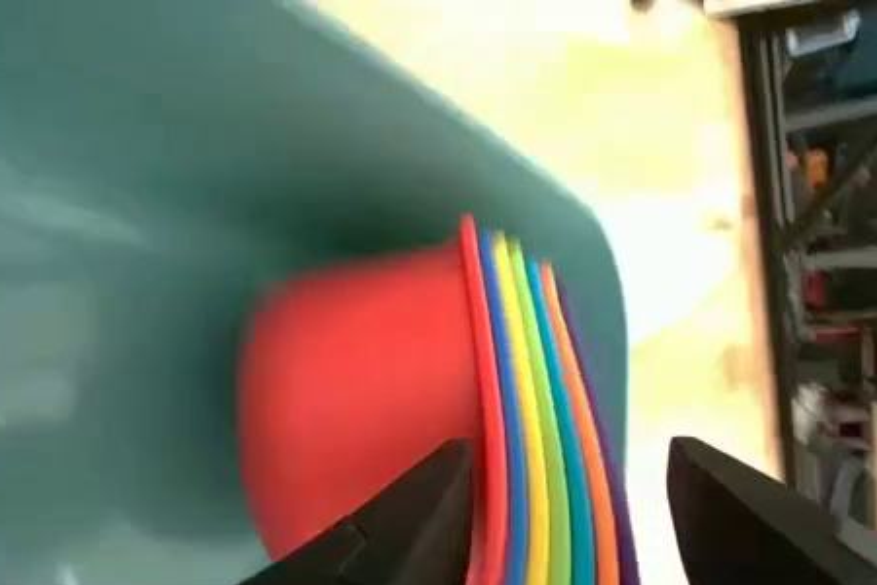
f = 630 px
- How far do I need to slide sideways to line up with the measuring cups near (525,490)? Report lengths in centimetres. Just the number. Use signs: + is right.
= -0.7
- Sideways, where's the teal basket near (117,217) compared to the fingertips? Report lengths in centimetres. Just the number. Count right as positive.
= -10.1
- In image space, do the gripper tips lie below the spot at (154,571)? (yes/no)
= No
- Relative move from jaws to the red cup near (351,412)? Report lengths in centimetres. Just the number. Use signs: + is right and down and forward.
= -4.2, +0.0, +1.9
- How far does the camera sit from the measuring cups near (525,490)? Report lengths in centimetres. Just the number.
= 10.5
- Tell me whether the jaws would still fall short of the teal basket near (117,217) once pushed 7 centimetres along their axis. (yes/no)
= No
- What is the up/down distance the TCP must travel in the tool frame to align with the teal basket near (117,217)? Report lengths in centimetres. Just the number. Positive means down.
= -3.4
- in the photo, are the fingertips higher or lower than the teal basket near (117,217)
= Lower
